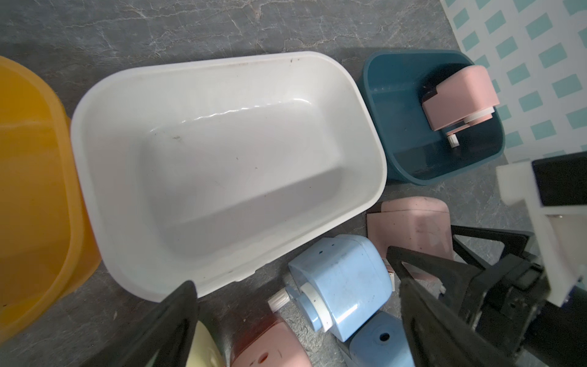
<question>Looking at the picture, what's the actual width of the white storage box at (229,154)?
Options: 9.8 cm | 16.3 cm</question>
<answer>16.3 cm</answer>
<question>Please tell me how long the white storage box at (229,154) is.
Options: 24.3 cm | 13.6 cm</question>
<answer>24.3 cm</answer>
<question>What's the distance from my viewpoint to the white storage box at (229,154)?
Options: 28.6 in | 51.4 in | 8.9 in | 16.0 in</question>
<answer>8.9 in</answer>
